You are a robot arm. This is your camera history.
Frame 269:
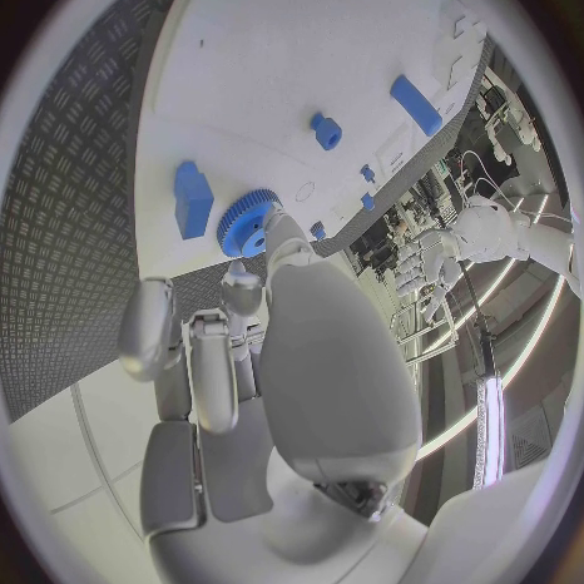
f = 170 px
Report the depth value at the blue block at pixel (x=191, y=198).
That's 59 mm.
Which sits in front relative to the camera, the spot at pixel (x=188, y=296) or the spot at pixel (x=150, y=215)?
The spot at pixel (x=150, y=215) is nearer.
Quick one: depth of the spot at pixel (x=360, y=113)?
Roughly 101 mm from the viewpoint.
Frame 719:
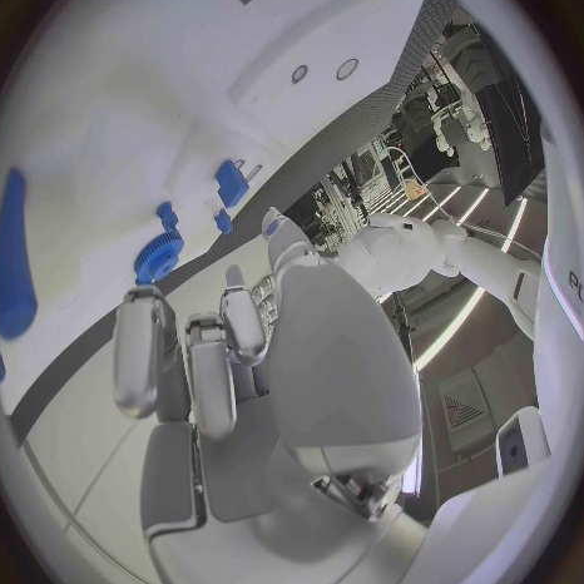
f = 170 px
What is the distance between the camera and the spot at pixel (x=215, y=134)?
About 88 mm from the camera.
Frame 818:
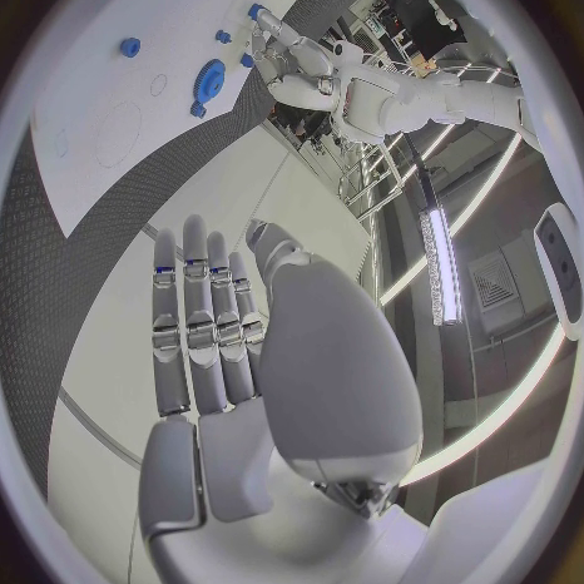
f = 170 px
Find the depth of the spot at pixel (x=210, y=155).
It's 406 mm away.
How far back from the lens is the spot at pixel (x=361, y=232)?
That's 1511 mm.
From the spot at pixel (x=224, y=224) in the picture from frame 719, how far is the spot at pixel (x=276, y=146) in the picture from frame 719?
110 mm or so.
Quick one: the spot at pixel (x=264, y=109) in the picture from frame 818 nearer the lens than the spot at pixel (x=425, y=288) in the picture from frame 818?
Yes.
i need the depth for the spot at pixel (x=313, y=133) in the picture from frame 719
It's roughly 177 mm from the lens.
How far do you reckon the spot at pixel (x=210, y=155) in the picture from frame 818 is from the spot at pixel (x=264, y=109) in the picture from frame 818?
Just about 318 mm.
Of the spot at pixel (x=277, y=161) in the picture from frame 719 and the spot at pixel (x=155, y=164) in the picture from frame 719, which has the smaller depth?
the spot at pixel (x=155, y=164) in the picture from frame 719
